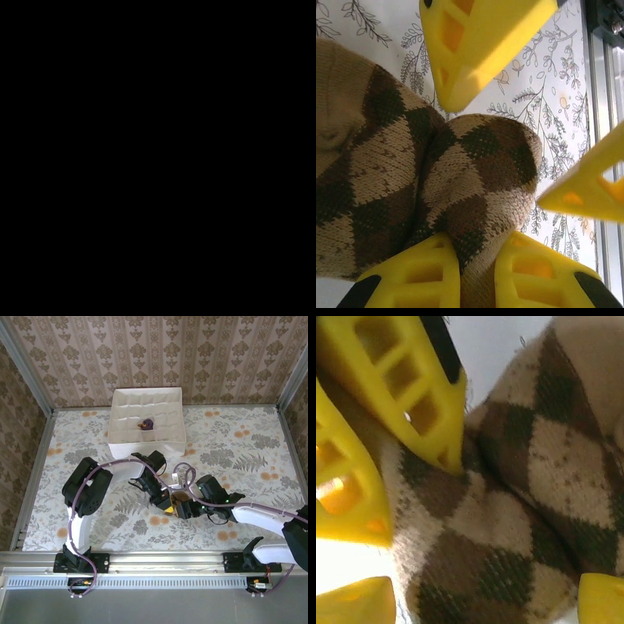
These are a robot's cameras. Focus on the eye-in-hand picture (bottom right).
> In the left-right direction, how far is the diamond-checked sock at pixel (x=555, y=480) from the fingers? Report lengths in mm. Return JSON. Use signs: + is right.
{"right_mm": 20}
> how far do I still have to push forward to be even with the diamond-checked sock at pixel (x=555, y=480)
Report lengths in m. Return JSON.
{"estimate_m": 0.022}
